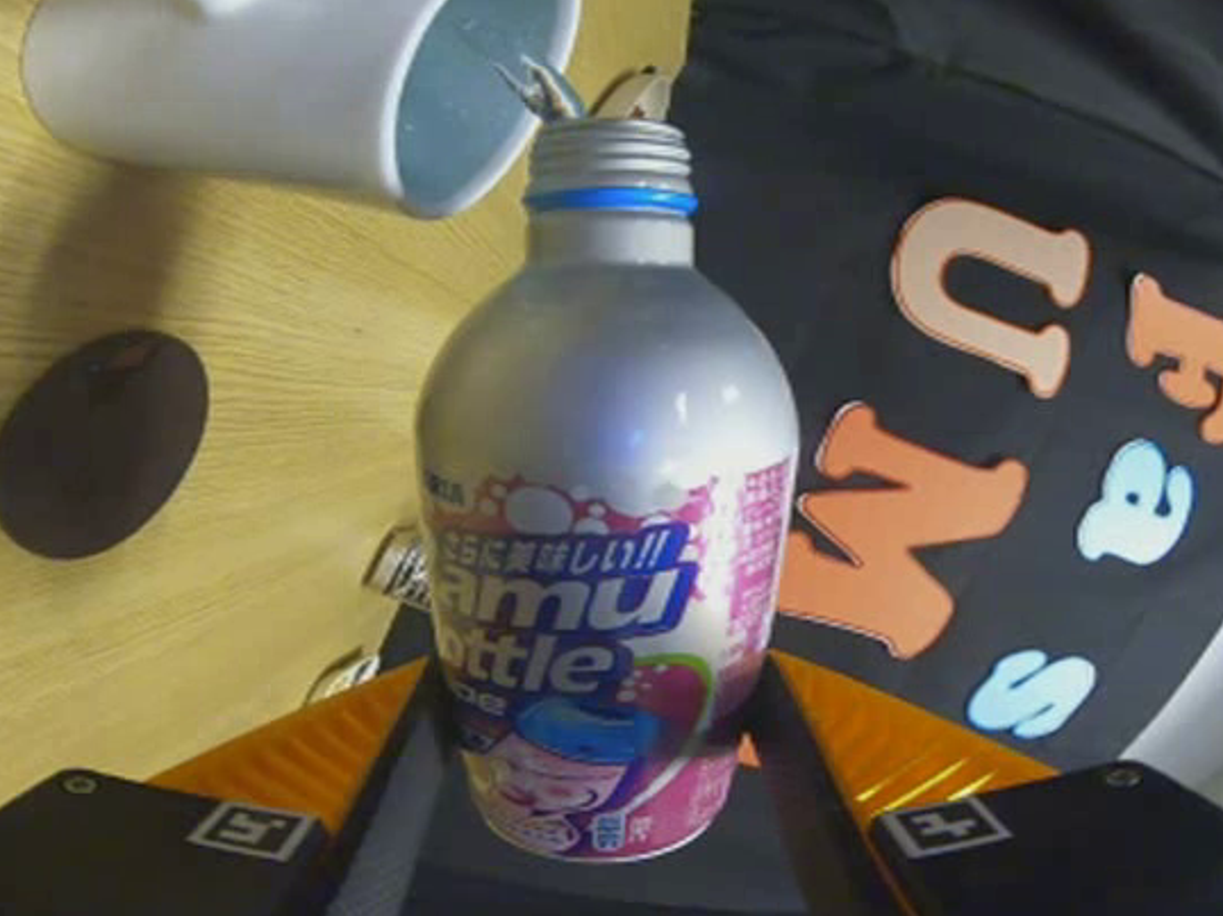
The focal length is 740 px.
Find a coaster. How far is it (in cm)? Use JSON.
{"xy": [98, 446], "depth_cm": 20.6}
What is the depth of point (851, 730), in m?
0.105
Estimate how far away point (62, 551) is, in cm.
20.5
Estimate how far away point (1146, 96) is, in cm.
65.1
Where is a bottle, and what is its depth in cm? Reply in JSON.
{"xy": [608, 512], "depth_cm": 10.1}
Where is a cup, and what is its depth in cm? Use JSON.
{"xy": [289, 46], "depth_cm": 10.7}
